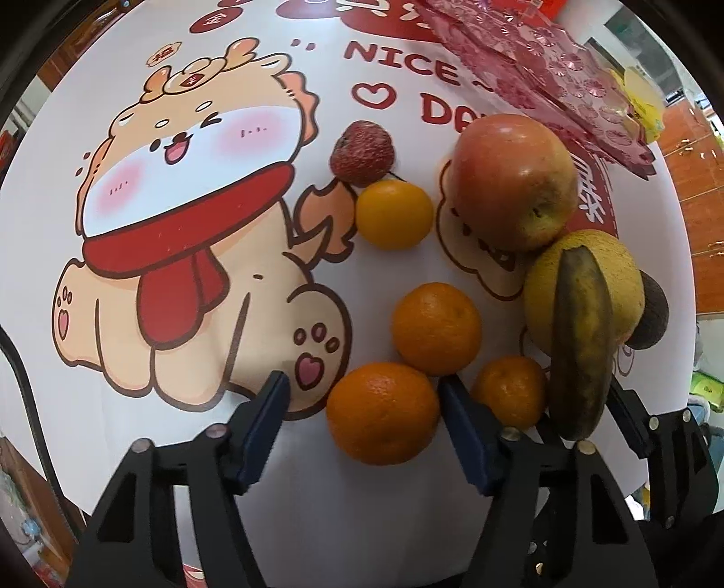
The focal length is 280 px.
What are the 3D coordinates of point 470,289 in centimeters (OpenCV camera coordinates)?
(5.9, -0.9, 14.1)

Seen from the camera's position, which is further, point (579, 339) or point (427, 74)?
point (427, 74)

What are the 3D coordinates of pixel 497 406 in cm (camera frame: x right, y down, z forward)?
(6.2, 4.5, 10.9)

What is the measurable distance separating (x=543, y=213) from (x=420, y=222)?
57mm

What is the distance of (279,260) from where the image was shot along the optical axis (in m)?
0.127

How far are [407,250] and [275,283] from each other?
0.067 m

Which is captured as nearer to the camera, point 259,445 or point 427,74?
point 259,445

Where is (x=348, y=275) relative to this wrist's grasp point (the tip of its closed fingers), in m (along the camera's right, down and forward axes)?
(-0.005, -0.050, 0.001)

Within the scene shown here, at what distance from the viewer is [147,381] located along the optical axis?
0.367 feet

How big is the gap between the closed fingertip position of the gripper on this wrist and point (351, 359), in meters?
0.011

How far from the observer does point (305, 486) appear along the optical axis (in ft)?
0.395

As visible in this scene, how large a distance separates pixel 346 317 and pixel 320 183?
0.070 metres

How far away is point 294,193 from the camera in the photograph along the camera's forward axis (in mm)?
131

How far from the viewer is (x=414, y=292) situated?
0.379 ft

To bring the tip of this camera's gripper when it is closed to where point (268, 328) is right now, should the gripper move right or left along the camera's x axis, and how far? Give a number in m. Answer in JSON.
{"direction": "left", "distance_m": 0.043}

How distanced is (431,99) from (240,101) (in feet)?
0.420

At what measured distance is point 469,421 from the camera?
81 mm

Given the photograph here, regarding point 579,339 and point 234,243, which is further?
point 234,243

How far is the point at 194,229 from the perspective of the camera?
0.122 metres

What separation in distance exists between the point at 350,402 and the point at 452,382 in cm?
4.4

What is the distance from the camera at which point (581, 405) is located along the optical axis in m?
0.075

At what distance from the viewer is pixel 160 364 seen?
4.49 inches

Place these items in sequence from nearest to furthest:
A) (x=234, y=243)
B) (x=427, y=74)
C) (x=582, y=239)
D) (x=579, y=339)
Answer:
(x=579, y=339) → (x=582, y=239) → (x=234, y=243) → (x=427, y=74)

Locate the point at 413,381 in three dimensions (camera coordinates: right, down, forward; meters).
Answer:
(0.020, 0.028, 0.100)

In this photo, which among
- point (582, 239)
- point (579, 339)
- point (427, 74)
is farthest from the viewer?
point (427, 74)

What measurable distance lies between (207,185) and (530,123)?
16.3 cm

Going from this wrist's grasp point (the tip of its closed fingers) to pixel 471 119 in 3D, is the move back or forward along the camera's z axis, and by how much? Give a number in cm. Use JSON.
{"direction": "forward", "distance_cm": 2.3}
